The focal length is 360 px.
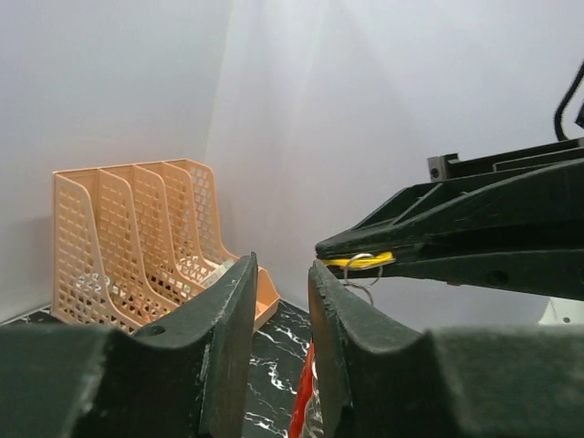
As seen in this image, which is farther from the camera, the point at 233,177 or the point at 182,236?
the point at 233,177

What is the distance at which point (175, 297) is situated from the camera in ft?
2.440

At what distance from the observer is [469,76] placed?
0.651 metres

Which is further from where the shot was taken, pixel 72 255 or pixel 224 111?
pixel 224 111

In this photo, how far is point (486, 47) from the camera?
0.629m

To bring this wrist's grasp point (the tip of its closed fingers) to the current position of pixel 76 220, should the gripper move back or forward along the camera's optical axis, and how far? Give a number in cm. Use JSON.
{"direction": "forward", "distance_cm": 42.3}

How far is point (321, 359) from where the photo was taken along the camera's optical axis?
0.097 m

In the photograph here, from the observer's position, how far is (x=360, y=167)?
781 millimetres

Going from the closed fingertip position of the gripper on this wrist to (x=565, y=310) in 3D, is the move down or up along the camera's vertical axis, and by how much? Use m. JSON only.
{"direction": "down", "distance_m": 0.087}

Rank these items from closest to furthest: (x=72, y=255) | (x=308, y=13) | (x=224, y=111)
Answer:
(x=72, y=255) → (x=308, y=13) → (x=224, y=111)

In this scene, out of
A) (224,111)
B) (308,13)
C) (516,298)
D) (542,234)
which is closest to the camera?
(542,234)

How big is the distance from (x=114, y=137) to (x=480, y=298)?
0.816 meters

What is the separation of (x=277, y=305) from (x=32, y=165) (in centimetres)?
57.0

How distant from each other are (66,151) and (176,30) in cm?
34.0

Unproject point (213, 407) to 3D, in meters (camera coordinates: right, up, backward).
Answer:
(-0.014, -0.035, -0.068)

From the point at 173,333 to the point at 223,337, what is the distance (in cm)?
1.1

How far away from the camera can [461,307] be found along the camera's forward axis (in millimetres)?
753

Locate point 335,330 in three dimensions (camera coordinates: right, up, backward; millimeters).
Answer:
(11, -24, -77)

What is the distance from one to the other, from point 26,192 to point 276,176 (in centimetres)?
50.7

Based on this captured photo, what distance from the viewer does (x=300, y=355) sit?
714 mm

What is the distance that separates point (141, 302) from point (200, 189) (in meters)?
0.294

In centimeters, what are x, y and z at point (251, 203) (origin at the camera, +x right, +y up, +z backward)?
(-8.8, 4.6, -93.0)

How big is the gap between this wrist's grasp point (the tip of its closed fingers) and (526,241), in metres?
0.106

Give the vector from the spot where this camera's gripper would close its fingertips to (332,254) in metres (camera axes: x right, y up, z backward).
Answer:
(0.026, 0.002, -0.036)

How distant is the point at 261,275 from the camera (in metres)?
0.816

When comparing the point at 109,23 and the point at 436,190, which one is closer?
the point at 436,190

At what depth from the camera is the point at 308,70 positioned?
2.583 feet
